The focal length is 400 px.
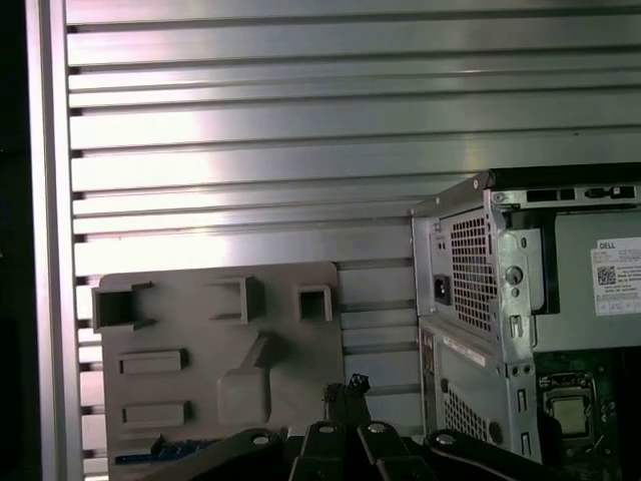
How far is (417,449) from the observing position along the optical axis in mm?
114

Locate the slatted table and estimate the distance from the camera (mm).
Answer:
(249, 130), 374 mm

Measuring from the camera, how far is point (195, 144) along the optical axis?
37.3 cm

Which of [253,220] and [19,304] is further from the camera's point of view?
[19,304]

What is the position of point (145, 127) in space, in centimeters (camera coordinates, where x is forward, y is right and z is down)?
(37.2, -16.3, -11.1)

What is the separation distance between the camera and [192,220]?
370mm

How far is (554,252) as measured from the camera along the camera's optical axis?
0.209 m

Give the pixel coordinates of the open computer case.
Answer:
(482, 262)

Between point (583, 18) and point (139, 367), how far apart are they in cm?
53.6

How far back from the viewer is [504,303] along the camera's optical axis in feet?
0.678

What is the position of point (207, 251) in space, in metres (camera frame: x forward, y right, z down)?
(0.369, -0.103, 0.005)

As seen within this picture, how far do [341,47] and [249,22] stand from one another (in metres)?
0.090

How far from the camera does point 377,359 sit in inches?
14.63

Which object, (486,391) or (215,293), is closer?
(486,391)

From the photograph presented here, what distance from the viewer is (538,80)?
38.5 centimetres

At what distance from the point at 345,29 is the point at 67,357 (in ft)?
1.325

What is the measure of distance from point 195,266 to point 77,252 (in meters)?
0.111

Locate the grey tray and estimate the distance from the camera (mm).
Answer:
[189,332], 360 mm

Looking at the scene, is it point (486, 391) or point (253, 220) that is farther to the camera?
point (253, 220)

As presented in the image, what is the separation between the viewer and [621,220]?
222 mm
